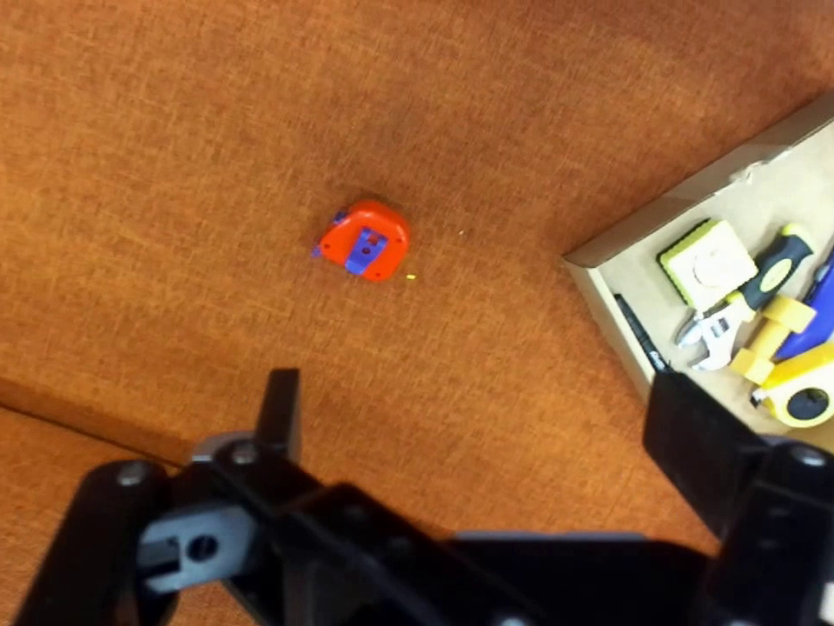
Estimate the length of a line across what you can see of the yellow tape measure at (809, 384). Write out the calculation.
True span ≈ 5.4 cm
Endpoints: (791, 358), (831, 416)
Apparent span = √((831 - 791)² + (416 - 358)²) = 70 px
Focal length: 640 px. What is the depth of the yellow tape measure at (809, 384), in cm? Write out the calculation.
Depth = focal length · true span / apparent span = 640 · 5.4 / 70 = 49.4 cm
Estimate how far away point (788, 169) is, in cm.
48.9
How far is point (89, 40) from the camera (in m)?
0.459
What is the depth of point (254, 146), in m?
0.474
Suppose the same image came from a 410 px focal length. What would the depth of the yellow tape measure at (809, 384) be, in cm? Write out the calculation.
Depth = focal length · true span / apparent span = 410 · 5.4 / 70 = 31.6 cm
